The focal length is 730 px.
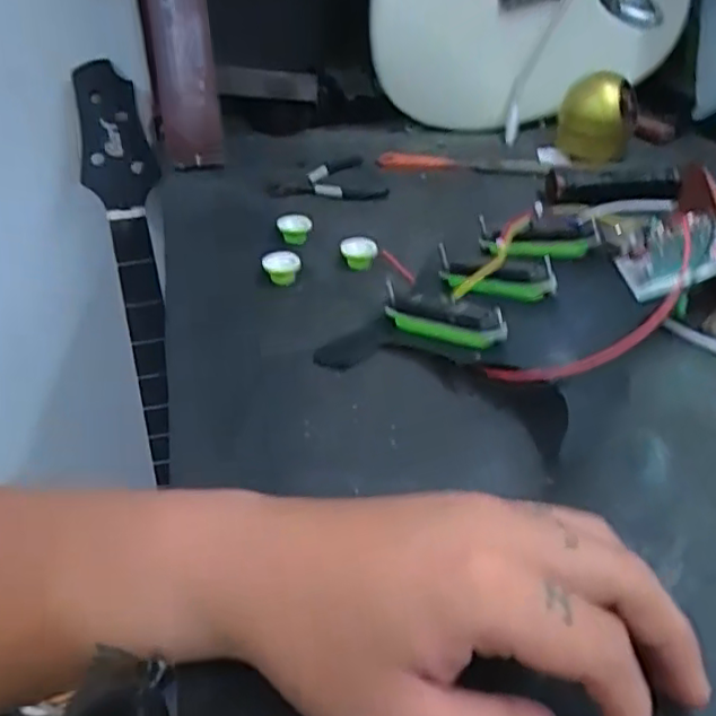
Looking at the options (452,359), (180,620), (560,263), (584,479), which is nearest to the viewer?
(180,620)

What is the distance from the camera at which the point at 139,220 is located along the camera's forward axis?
75.0cm

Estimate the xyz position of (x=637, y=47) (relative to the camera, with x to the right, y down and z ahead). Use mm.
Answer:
(307, -340, 799)

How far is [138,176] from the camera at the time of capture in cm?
73.0

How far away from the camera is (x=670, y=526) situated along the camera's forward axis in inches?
12.96

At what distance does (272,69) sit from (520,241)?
353 millimetres

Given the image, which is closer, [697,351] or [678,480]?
[678,480]

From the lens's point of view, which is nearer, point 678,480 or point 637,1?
point 678,480

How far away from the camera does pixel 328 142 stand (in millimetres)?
772

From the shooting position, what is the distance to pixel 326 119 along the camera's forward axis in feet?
2.49

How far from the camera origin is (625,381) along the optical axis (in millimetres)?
400

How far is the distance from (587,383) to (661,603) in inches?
6.24

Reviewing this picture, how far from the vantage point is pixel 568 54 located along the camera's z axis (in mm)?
766

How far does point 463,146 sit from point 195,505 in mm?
585

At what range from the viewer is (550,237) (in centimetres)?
50.1

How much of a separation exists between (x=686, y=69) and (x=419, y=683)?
0.73 m

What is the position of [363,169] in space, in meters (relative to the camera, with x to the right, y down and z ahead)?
(0.005, -0.177, 0.687)

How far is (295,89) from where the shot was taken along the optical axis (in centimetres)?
75.8

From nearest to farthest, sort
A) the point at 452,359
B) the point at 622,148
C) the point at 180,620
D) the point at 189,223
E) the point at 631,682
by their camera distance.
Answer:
the point at 631,682 → the point at 180,620 → the point at 452,359 → the point at 189,223 → the point at 622,148

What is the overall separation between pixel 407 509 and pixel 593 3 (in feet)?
2.15

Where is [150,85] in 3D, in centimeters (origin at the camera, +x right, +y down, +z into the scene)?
(-18.9, -24.9, 66.5)

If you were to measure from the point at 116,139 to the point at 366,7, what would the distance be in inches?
10.94
